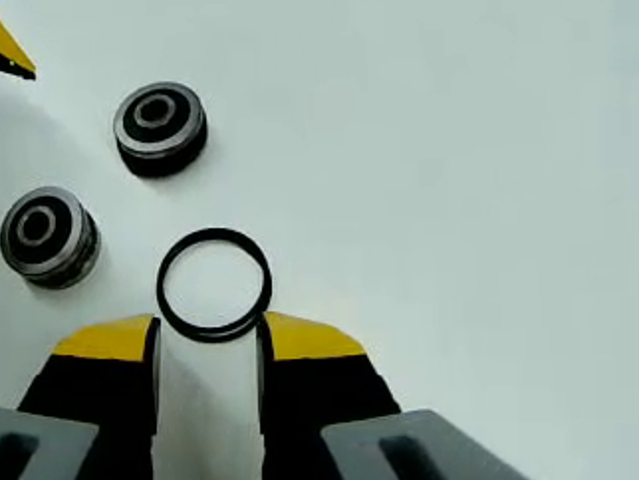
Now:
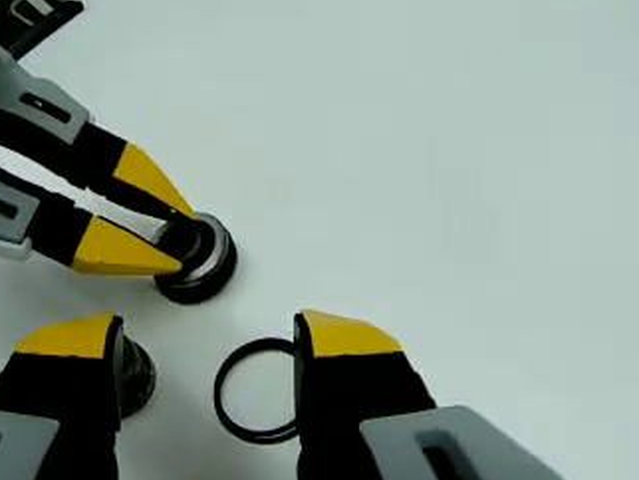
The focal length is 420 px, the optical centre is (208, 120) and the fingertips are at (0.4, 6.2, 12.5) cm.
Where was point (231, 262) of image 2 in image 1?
[199, 142]
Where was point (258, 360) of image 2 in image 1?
[212, 249]
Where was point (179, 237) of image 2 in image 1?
[151, 104]
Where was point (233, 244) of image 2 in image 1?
[205, 124]
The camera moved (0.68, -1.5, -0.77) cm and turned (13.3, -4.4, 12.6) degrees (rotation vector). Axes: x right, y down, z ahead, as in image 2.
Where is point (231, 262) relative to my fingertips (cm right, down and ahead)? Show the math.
Match in image 1: (199, 142)
Lens distortion: too large to triangulate
Depth by eye ≈ 19.1 cm
Right of the camera ≈ 1.1 cm
Down from the camera ≈ 6.7 cm
Offset = (right, down, depth) − fingertips = (1.1, 6.7, 19.1) − (0.4, 6.2, 12.5) = (0.7, 0.5, 6.6) cm
Between the fingers? no
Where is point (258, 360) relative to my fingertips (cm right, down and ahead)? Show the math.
Match in image 1: (212, 249)
Lens distortion: too large to triangulate
Depth by eye ≈ 15.5 cm
Right of the camera ≈ 2.1 cm
Down from the camera ≈ 10.1 cm
Offset = (right, down, depth) − fingertips = (2.1, 10.1, 15.5) − (0.4, 6.2, 12.5) = (1.7, 3.9, 3.0) cm
Between the fingers? no
